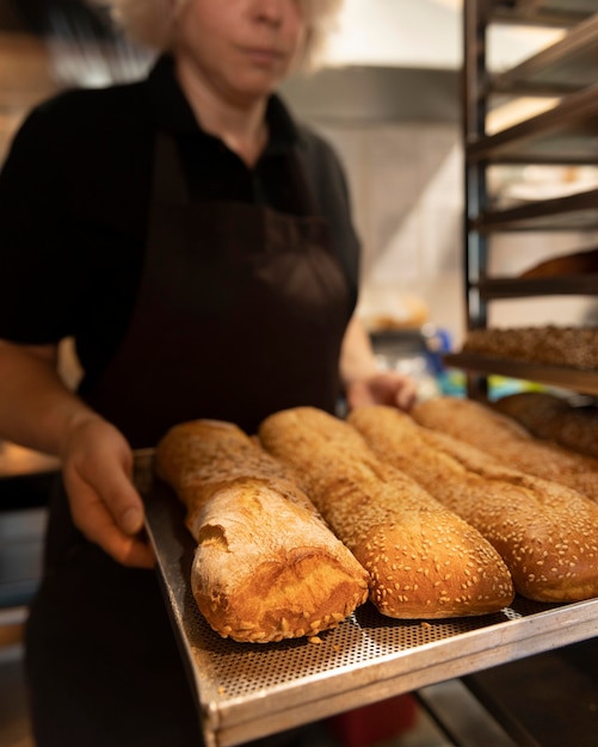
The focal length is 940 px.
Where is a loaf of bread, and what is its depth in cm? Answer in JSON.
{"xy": [390, 522], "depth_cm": 86.0}
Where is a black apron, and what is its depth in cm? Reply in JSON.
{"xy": [170, 370], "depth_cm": 114.6}
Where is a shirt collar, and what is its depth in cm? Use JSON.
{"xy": [186, 121], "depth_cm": 117.0}
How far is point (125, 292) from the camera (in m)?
1.148
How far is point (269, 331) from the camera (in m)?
1.182
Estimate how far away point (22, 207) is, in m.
1.106
